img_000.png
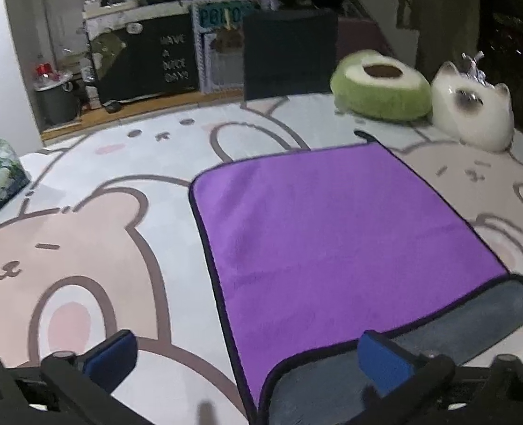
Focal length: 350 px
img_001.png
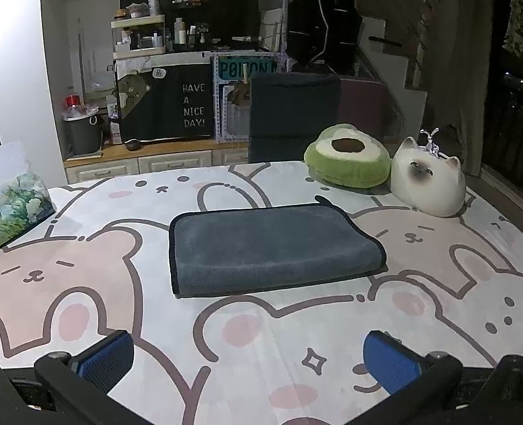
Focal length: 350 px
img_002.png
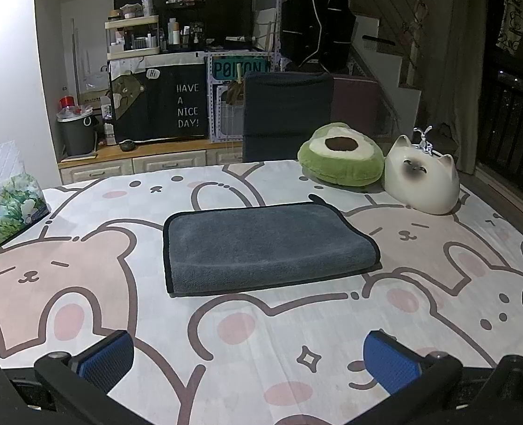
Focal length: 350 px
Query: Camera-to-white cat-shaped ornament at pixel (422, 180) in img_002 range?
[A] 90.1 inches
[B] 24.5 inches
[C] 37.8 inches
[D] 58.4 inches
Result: B
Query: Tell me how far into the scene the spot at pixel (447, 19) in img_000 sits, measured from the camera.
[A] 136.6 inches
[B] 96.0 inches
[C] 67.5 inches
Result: B
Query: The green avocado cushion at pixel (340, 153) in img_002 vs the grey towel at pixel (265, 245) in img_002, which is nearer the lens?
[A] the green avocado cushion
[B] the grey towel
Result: B
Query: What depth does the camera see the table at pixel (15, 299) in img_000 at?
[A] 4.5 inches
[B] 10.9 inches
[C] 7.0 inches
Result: B
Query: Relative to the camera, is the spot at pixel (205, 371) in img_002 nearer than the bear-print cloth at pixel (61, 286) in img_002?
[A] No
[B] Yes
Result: B
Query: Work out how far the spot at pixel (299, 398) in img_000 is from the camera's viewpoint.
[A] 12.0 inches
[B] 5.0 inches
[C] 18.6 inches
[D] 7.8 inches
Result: D
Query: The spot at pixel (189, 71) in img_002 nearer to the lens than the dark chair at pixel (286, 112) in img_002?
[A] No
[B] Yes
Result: A
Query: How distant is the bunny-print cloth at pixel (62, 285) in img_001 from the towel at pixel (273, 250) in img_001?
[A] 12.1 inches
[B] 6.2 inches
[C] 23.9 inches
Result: A
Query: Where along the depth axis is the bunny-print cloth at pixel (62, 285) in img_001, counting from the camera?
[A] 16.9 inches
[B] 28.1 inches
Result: A
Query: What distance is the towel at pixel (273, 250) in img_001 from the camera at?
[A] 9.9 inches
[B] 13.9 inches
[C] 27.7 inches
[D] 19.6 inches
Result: D
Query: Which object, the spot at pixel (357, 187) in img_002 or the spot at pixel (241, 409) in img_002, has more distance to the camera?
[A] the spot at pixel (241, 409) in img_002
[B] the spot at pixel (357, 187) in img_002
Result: B
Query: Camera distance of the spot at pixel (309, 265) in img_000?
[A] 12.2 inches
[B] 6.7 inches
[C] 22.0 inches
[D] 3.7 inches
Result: A
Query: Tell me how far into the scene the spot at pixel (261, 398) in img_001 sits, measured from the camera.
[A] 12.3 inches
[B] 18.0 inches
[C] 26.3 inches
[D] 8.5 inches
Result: A
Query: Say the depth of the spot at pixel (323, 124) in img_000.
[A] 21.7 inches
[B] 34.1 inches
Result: A
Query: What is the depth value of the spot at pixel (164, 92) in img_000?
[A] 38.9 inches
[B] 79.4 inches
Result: B
